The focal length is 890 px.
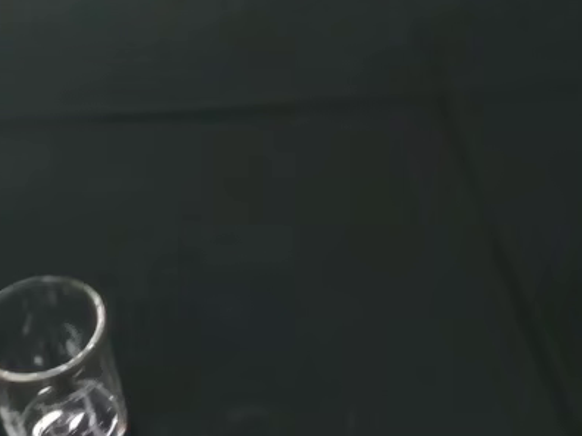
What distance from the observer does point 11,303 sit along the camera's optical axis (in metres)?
0.482

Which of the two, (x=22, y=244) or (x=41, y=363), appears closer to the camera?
(x=41, y=363)

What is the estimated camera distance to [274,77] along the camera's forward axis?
0.773 metres

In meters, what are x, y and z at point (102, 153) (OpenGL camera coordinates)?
(-0.147, 0.051, -0.702)

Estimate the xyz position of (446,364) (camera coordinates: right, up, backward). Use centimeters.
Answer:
(9.5, -9.0, -55.1)

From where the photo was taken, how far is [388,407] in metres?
0.529

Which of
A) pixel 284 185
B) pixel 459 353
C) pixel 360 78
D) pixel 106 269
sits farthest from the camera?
pixel 360 78

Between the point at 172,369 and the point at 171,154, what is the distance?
8.14 inches

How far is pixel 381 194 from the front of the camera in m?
0.663

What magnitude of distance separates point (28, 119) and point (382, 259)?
32.1 cm

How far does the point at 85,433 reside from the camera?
48.3cm

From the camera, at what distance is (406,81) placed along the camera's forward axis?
30.14 inches

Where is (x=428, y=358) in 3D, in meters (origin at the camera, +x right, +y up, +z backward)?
(0.085, -0.087, -0.554)

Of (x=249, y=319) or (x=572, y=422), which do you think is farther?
(x=249, y=319)

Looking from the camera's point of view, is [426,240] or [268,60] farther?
[268,60]

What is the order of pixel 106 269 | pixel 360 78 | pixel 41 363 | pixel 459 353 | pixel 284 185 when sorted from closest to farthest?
pixel 41 363 → pixel 459 353 → pixel 106 269 → pixel 284 185 → pixel 360 78

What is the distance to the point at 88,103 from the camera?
750 mm

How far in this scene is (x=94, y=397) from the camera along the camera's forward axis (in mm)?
472

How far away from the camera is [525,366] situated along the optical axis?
1.801ft

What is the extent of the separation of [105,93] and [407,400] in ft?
1.263

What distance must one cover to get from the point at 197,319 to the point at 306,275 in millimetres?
80

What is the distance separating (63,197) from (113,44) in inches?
8.03

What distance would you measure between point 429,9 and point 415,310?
37.3 centimetres
